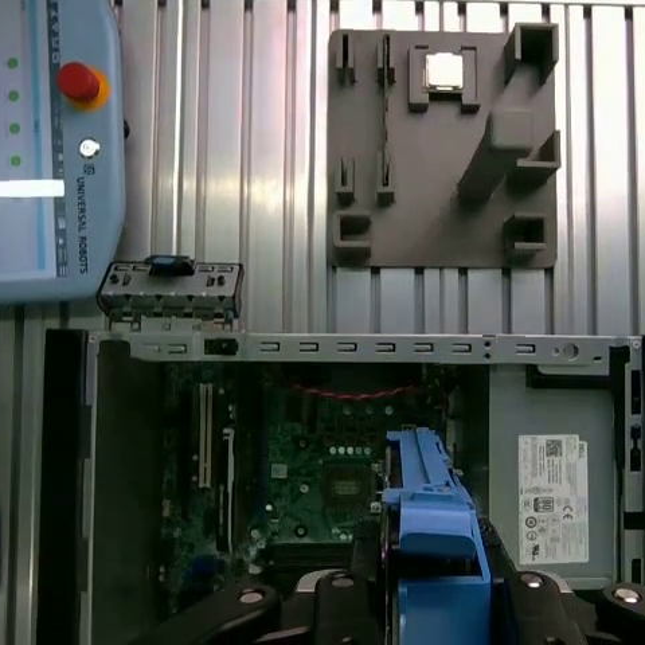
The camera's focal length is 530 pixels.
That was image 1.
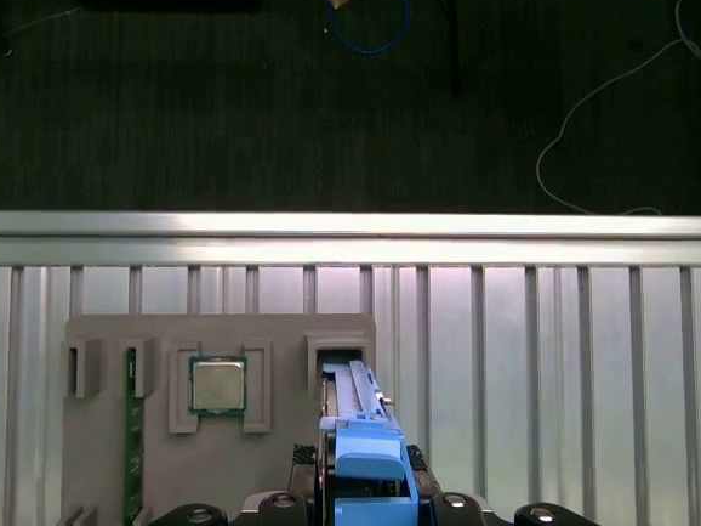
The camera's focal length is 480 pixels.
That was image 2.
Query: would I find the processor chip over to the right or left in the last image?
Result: left
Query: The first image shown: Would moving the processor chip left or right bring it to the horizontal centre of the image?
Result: left
